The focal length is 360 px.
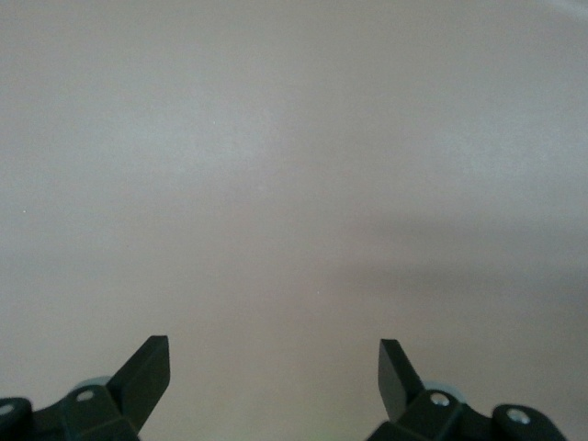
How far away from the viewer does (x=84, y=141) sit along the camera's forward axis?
62.3 cm

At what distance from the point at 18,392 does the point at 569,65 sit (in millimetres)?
1154

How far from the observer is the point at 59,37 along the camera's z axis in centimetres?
60.1

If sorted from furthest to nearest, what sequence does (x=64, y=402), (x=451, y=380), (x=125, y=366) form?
(x=451, y=380)
(x=125, y=366)
(x=64, y=402)

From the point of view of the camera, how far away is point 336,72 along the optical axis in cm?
59.3

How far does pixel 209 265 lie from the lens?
64.4 cm

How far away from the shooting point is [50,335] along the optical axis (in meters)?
0.67

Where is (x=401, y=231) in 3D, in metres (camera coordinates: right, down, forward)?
(0.182, 0.012, 0.624)

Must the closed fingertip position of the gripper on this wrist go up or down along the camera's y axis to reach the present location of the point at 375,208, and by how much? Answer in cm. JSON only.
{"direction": "up", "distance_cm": 9.1}

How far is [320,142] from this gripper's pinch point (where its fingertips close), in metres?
0.49

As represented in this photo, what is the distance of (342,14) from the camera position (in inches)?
22.86

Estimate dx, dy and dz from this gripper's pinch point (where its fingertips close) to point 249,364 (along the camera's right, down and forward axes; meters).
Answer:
(-0.079, 0.200, 0.501)

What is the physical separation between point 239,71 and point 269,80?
0.176 ft

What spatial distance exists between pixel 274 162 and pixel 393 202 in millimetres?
218

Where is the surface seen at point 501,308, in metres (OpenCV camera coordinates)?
(0.367, 0.150, 0.634)

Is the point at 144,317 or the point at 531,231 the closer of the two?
the point at 531,231

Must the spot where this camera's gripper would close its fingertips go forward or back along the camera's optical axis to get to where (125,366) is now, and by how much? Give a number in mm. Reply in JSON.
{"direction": "back", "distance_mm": 43}

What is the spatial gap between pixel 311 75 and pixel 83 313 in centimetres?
60.1

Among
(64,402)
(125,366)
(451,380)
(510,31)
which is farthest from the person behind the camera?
(451,380)

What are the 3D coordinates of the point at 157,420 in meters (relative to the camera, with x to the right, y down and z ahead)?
(-0.272, 0.382, 0.688)

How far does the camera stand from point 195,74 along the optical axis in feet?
1.97

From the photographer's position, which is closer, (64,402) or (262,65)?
(64,402)

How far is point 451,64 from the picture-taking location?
585 mm

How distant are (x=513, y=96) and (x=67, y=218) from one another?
805mm

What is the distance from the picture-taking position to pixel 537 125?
59.2 cm

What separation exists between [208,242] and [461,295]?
1.521 feet

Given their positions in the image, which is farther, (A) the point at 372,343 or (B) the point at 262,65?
(A) the point at 372,343
